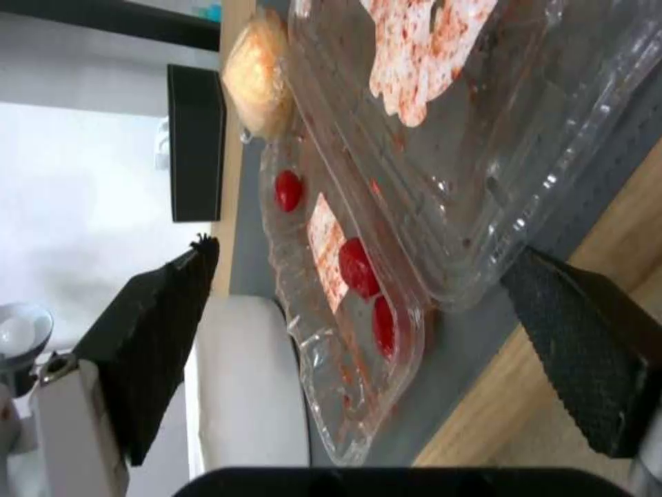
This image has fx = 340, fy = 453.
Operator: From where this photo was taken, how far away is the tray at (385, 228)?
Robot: Roughly 18.0 cm
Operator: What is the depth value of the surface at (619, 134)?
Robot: Roughly 9.3 cm
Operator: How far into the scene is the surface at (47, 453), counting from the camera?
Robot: Roughly 5.9 cm
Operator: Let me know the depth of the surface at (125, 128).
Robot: Roughly 67.1 cm
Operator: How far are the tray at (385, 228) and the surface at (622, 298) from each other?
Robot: Roughly 10.8 cm
